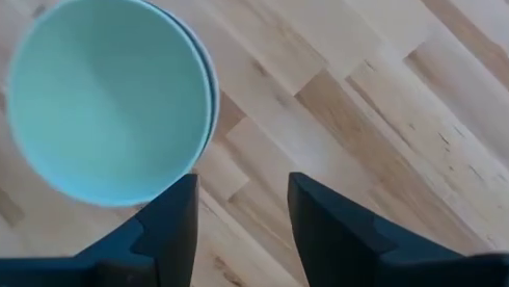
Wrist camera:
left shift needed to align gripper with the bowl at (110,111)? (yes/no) Yes
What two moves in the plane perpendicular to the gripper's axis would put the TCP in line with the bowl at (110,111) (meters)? Move 0.100 meters to the left and 0.031 meters down.
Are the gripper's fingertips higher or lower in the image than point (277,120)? In the image, the gripper's fingertips appear lower than point (277,120).
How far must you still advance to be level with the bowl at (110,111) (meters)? Roughly 0.178 meters ahead of the tips.
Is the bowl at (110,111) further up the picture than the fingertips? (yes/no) Yes.
